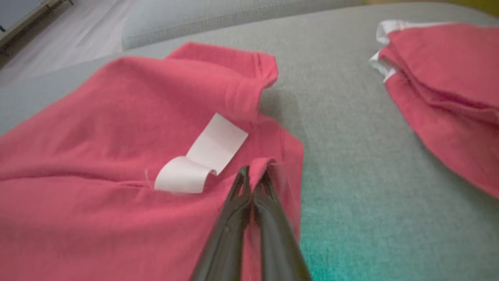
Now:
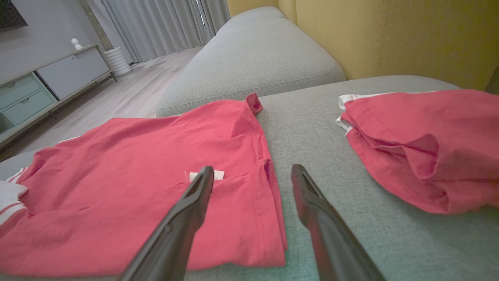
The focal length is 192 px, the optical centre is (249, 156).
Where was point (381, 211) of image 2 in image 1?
[435, 195]
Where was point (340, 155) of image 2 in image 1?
[378, 111]
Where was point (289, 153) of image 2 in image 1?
[307, 106]
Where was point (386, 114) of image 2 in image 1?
[452, 55]
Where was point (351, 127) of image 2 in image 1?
[393, 70]
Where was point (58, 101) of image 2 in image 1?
[4, 32]
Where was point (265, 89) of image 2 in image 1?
[262, 12]
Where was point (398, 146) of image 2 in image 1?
[486, 109]
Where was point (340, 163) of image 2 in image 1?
[378, 123]
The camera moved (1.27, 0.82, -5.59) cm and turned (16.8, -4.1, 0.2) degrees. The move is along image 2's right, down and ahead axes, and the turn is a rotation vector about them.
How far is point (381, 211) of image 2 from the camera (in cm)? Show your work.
Same point in image 1: (435, 195)
Lens distortion: too large to triangulate
Depth by eye ≈ 14.1 cm
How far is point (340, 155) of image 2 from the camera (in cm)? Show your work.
Same point in image 1: (378, 111)
Lens distortion: small
Without the rotation = (378, 111) rotated by (-16.8, 4.1, -0.2) degrees = (395, 167)
Shift in x = 395 - 340 = 55 px
Pixels from centre = 395 - 249 = 146 px
Depth = (focal length * move right - pixels from centre * move ahead) / shift = (192 * 1.27 - 146 * (-5.59)) / 55 = (243.84 - (-816.14)) / 55 = 1059.98 / 55 = 19.3 cm
